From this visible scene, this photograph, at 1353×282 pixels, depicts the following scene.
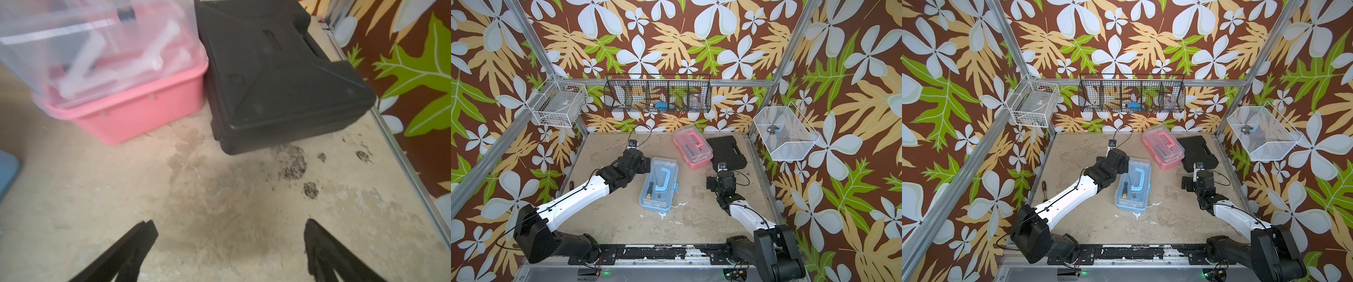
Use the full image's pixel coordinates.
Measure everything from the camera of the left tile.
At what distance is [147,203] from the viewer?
0.173 m

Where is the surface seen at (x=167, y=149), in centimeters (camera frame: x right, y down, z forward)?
(-7.3, 1.0, 20.1)

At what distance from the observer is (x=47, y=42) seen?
107 mm

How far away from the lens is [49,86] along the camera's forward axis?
132 mm

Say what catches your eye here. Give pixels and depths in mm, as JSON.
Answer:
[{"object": "pink box", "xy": [135, 110], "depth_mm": 169}]

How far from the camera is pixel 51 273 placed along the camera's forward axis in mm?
143

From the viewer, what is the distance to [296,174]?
20.8cm

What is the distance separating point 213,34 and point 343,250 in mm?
244

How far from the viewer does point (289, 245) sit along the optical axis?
0.173 metres

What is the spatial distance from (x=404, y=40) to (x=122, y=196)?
0.502 metres

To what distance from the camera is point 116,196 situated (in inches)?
6.87

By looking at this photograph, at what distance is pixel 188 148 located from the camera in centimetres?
20.4

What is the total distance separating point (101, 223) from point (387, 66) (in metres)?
0.521

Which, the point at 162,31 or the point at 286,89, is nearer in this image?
the point at 162,31

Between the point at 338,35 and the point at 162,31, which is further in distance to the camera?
the point at 338,35

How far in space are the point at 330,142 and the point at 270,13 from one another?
20.7 centimetres

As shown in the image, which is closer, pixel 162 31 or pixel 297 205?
pixel 162 31

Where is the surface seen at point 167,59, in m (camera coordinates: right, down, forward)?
(-0.056, -0.073, 0.153)
